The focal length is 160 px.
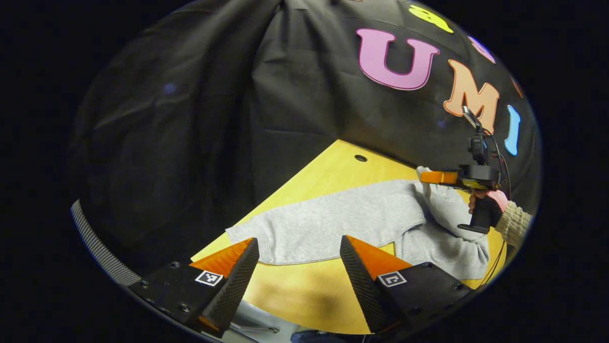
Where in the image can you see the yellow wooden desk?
(301,295)

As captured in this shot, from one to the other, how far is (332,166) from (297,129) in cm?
28.3

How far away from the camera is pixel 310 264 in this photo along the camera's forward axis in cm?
21.9

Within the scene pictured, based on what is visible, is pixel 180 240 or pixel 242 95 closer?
pixel 180 240

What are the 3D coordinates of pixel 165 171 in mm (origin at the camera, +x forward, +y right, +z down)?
(324, -387, 0)

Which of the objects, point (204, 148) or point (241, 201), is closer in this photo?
point (204, 148)

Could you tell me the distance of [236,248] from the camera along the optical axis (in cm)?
11.1

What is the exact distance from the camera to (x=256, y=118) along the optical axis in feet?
2.083

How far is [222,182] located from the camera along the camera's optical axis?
0.586 meters

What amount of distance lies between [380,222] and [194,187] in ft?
1.818

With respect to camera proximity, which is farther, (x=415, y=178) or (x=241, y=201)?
(x=241, y=201)

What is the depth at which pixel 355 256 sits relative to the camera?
0.103 meters

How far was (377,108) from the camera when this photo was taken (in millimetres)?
556

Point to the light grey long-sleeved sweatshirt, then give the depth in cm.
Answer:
(342, 220), 31.2 cm

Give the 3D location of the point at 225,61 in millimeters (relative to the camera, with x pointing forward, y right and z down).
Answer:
(369, -264, -421)

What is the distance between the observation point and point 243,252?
0.106m

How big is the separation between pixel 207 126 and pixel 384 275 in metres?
0.559

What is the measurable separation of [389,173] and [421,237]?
30.2cm

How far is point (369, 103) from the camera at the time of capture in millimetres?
558
